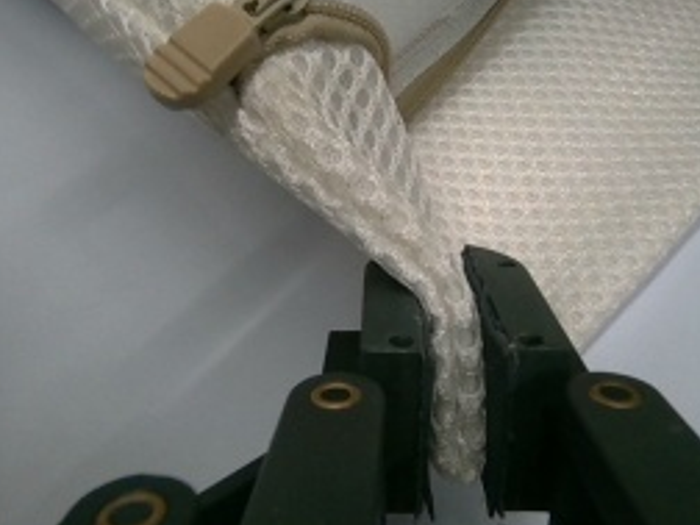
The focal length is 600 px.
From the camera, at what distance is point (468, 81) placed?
124mm

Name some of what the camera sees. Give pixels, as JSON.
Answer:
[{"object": "mesh", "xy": [454, 279]}]

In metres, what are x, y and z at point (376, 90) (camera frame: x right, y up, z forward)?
(0.004, 0.025, 0.086)

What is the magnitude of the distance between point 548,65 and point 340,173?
0.247 feet

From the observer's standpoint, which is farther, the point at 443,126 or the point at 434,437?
the point at 443,126

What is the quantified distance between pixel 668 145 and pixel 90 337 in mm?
119

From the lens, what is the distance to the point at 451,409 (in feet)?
0.251

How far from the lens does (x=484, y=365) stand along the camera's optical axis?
76mm

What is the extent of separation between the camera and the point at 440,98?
0.400 feet

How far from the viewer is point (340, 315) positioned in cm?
11.2

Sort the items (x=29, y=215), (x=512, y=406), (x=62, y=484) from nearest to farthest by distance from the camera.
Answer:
1. (x=512, y=406)
2. (x=62, y=484)
3. (x=29, y=215)

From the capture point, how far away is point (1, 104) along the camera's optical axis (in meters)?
0.135

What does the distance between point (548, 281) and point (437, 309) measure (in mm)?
35

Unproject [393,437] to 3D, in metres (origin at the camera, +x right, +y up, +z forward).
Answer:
(0.005, -0.020, 0.070)

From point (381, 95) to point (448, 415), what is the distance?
0.149ft

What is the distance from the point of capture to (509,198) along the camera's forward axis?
109 mm

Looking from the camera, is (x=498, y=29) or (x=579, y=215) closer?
(x=579, y=215)

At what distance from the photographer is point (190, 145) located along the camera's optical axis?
13.0 cm
